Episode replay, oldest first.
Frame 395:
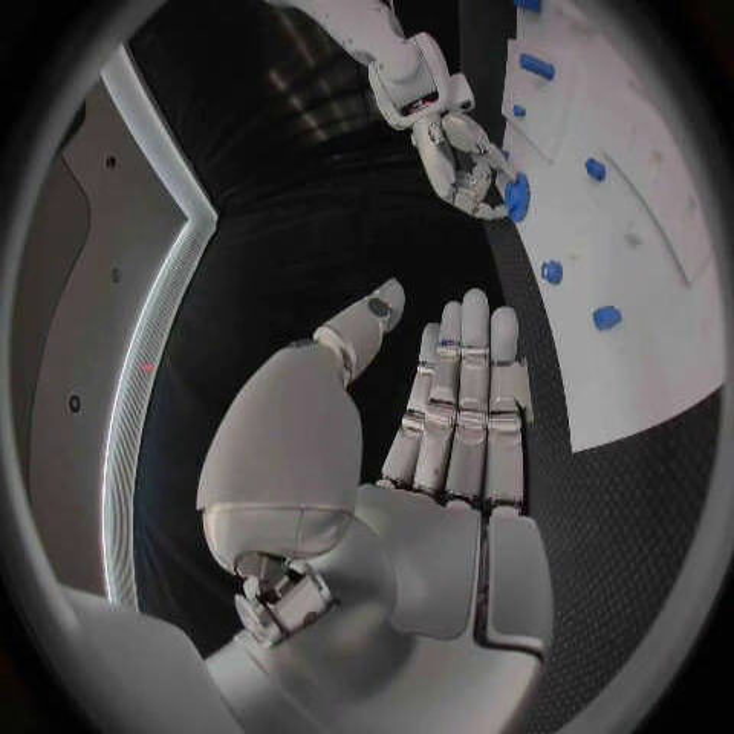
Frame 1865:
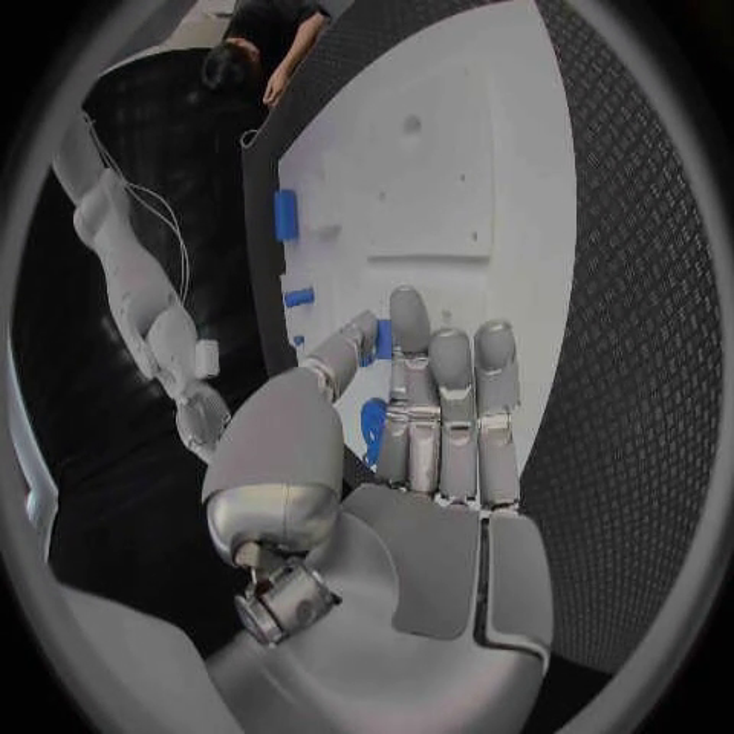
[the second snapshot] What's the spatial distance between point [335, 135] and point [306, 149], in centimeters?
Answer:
7 cm
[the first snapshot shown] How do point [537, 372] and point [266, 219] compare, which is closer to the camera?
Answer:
Point [537, 372]
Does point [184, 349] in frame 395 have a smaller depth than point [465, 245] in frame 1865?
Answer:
No
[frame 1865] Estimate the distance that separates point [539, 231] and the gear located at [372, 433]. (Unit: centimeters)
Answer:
20 cm
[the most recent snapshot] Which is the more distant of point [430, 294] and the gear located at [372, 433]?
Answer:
The gear located at [372, 433]
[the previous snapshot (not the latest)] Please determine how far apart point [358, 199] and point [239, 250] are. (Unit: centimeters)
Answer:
76 cm
